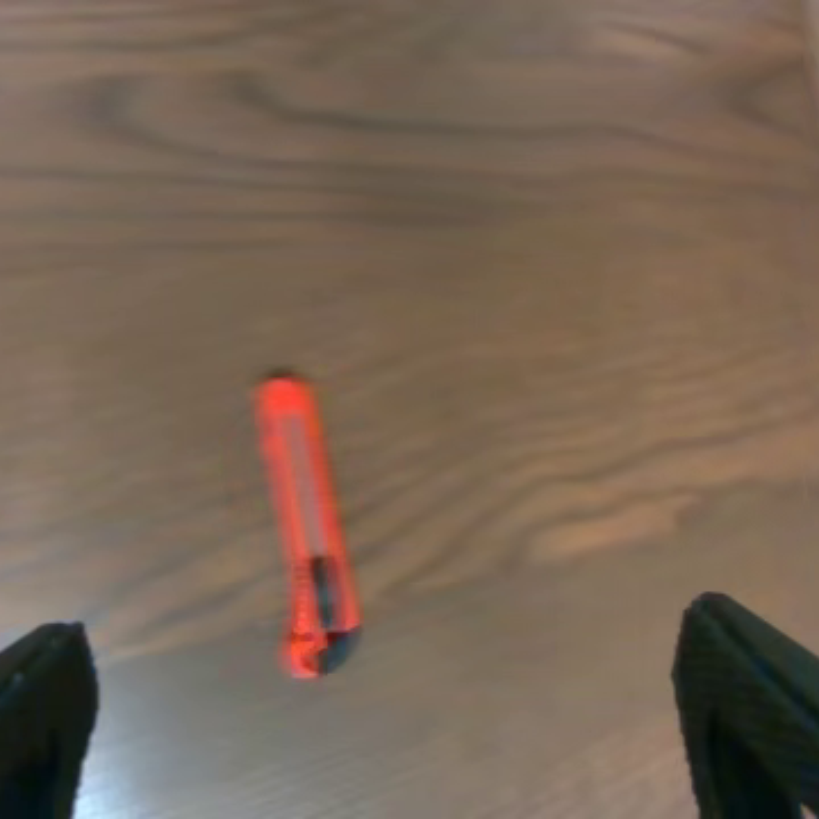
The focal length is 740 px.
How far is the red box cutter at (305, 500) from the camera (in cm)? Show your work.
Actual size ≈ 14.8 cm
Endpoints: (292, 377), (324, 671)
Size in pixels = sqrt((324 - 292)^2 + (671 - 377)^2) = 296 px
Distance = focal length * actual size / size in pixels = 740 * 14.8 / 296 = 37.0 cm
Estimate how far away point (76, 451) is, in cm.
35.5
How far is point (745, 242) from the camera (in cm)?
46.5
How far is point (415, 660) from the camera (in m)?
0.385
